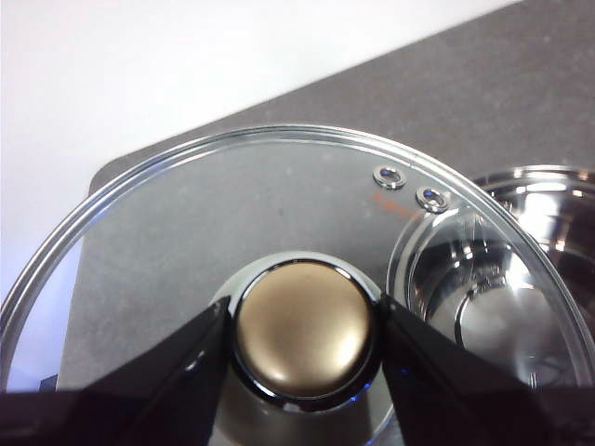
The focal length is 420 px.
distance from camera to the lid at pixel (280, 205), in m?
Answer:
roughly 0.595 m
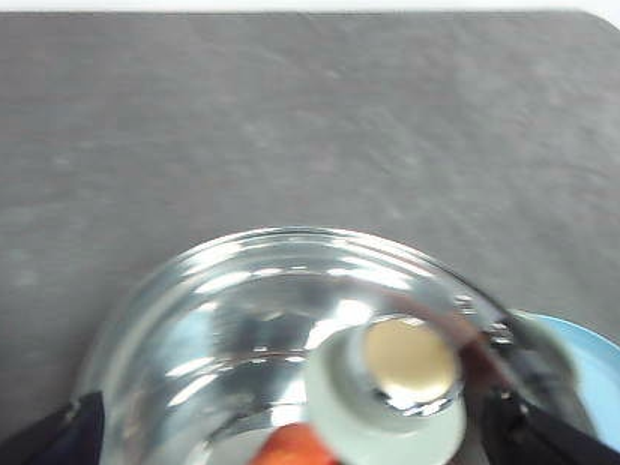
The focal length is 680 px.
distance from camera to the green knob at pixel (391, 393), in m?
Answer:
roughly 0.248 m
